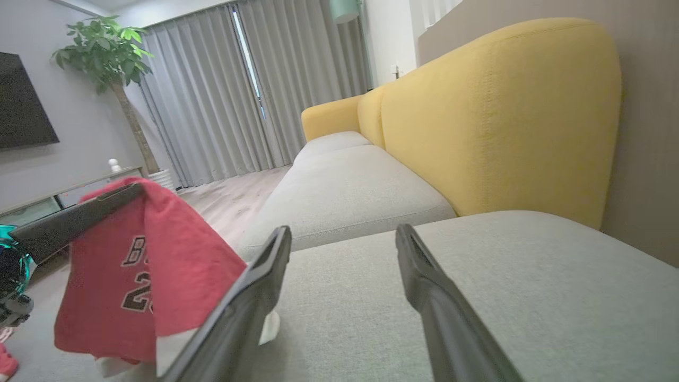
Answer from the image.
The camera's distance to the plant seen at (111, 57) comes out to 246 centimeters.
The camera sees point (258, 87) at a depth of 334 centimeters.
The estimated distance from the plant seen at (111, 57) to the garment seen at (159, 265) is 346 centimeters.
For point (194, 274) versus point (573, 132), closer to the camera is point (194, 274).
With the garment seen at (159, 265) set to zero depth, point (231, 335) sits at -13 centimeters.
